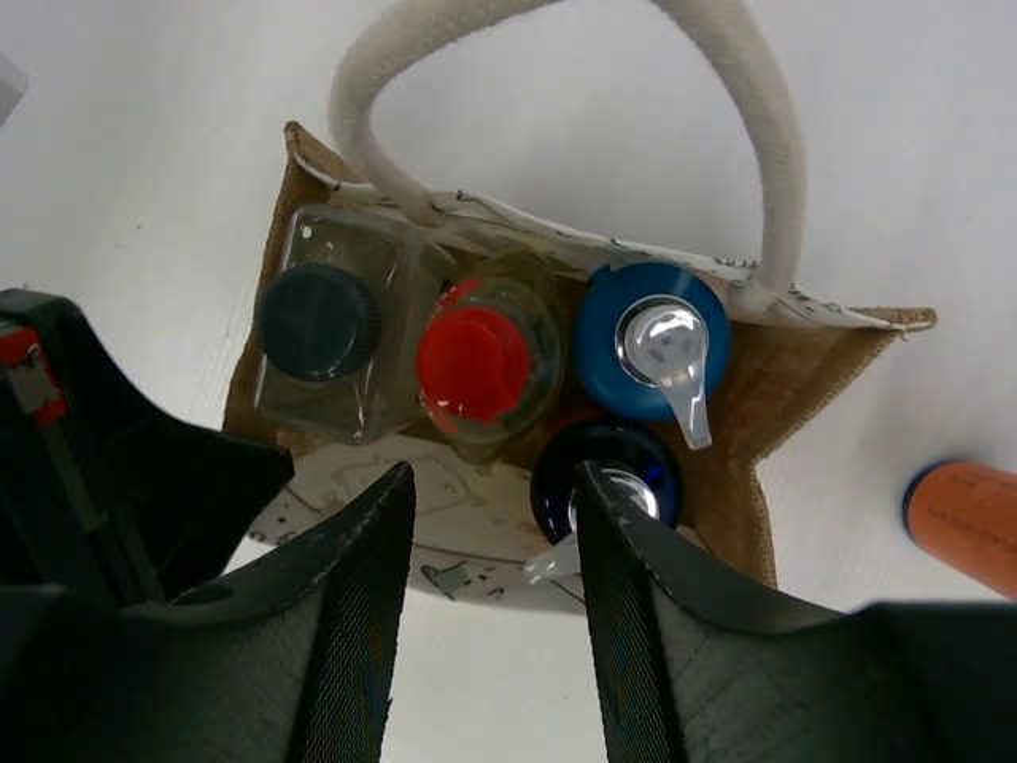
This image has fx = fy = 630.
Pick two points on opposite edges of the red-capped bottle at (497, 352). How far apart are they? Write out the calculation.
Actual span ≈ 5.0 cm
Edges: (450, 293), (547, 413)
Span in pixels = sqrt((547 - 450)^2 + (413 - 293)^2) = 154 px
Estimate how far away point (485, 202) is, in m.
0.20
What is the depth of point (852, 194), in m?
0.34
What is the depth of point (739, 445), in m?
0.22
